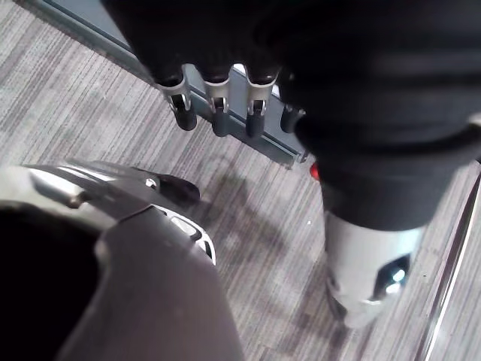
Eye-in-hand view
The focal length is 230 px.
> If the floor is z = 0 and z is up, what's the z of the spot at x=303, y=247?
about 0.0 cm
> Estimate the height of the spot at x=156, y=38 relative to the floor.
about 48.3 cm
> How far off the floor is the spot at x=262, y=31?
about 50.5 cm
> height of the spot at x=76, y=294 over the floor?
about 45.6 cm
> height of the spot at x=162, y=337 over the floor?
about 46.3 cm
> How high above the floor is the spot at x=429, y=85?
about 52.5 cm
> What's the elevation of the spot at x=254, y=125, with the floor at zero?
about 39.1 cm
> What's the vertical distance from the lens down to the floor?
about 56.7 cm
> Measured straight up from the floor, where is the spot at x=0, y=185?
about 39.1 cm
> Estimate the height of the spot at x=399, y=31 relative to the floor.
about 52.7 cm
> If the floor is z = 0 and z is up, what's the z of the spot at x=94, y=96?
about 0.0 cm
